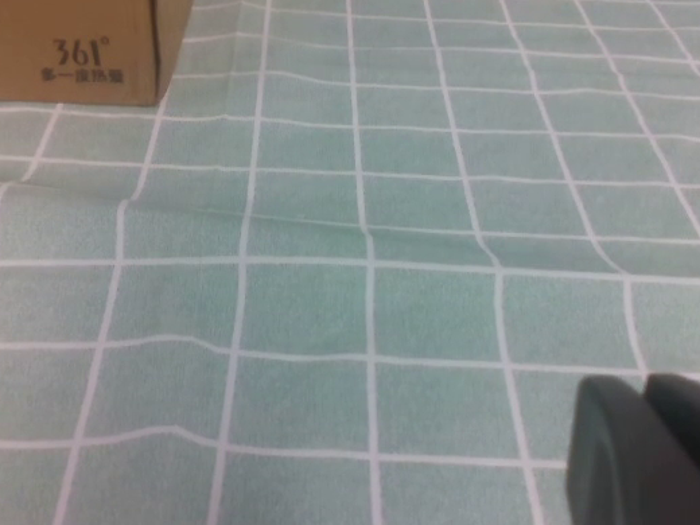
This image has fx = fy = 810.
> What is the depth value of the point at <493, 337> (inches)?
Around 11.5 inches.
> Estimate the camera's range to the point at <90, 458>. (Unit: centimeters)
Around 24.4 centimeters.
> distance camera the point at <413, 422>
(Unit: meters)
Around 0.263 meters.
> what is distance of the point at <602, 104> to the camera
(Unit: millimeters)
Around 423 millimeters.
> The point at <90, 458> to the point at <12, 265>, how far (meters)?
Around 0.092 meters.
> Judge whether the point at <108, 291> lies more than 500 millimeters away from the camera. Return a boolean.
False
